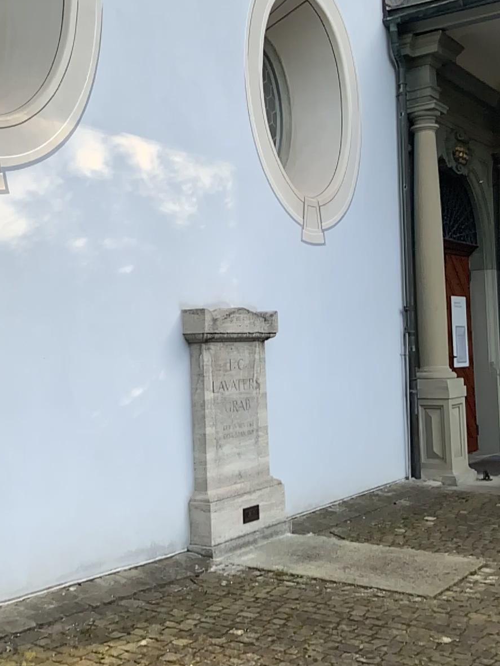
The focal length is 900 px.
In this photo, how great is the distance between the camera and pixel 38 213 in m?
4.75

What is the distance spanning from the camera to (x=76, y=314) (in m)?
4.89

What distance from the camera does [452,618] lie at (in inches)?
176

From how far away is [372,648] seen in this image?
4.03 m

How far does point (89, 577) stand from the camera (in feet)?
15.9

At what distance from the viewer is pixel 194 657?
3.88 metres

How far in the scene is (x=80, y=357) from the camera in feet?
16.1

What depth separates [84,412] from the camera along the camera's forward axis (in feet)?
16.1

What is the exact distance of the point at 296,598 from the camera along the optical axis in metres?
4.78
